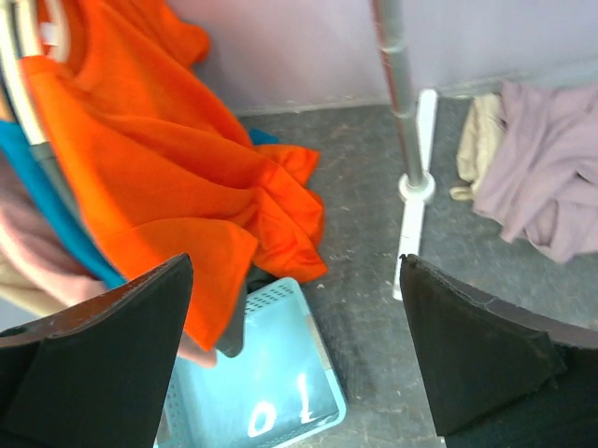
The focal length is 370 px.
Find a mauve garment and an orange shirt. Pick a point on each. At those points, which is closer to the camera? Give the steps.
Mauve garment: pixel (538, 189), depth ≈ 48.7 cm
Orange shirt: pixel (169, 177), depth ≈ 33.3 cm
Comparison: 33.3 < 48.7
Answer: orange shirt
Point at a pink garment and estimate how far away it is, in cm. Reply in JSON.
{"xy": [30, 243], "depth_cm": 27.6}
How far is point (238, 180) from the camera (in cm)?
53.9
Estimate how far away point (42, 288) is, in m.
0.309
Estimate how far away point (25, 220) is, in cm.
27.8
